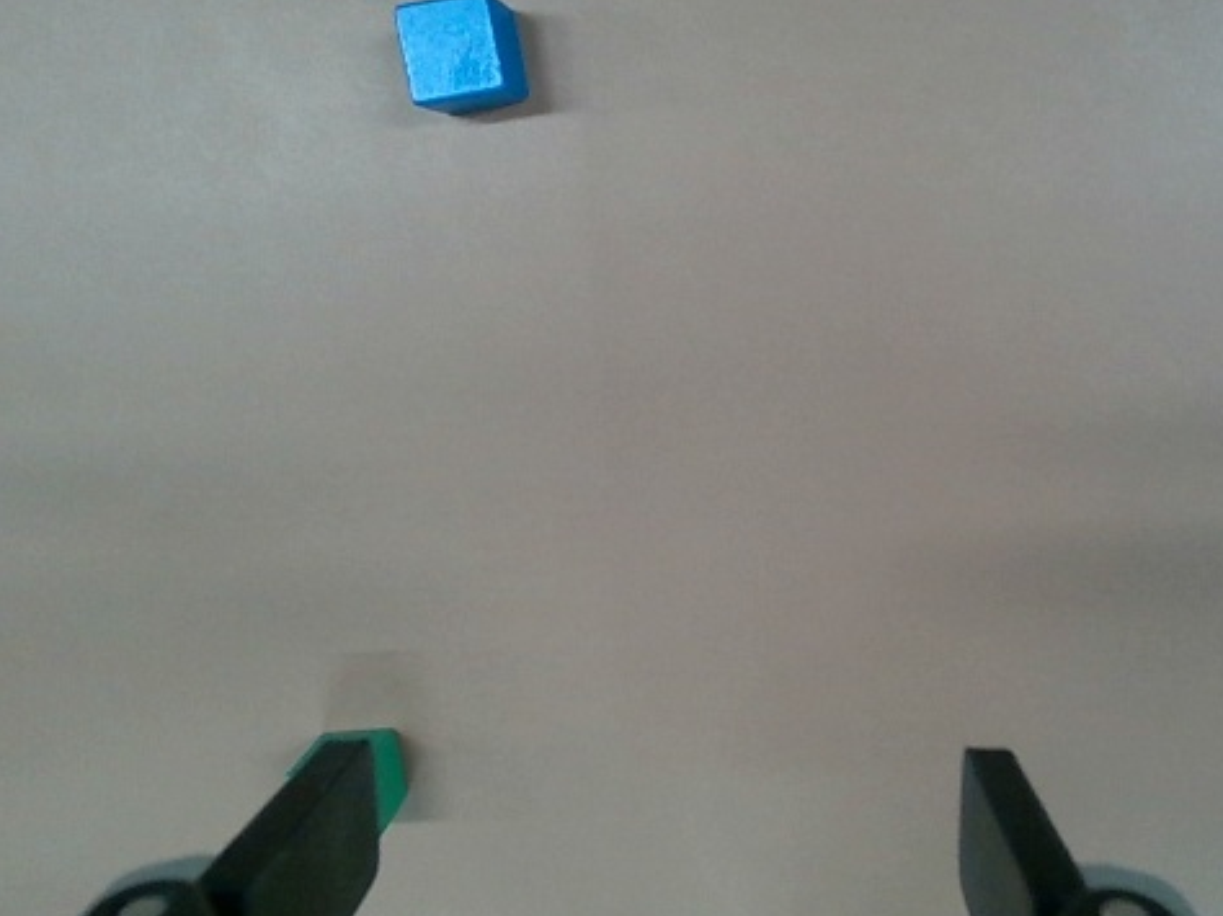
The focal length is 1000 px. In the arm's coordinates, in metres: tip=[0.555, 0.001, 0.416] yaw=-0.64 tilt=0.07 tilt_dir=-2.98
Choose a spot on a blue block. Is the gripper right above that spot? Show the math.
Blue block: at (460, 42)
Where the gripper would land: (754, 391)
Gap right in the picture ≈ -0.144 m
Gap up in the picture ≈ 0.186 m
Picture right, in the arm's axes = (cos(yaw), sin(yaw)) = (cos(-0.64), sin(-0.64)) = (0.802, -0.597)
Picture up, in the arm's axes = (-sin(yaw), cos(yaw)) = (0.597, 0.802)
Move = gap right · picture right + gap up · picture up = -0.144 · (0.802, -0.597) + 0.186 · (0.597, 0.802) = (-0.004, 0.235) m
Goal = tip + move = (0.555, 0.001) + (-0.004, 0.235) = (0.551, 0.236) m
Distance to move = √((-0.004)² + 0.235²) = 0.235 m
Lined up (within 0.02 m)? 0.235 ≥ 0.02, so no
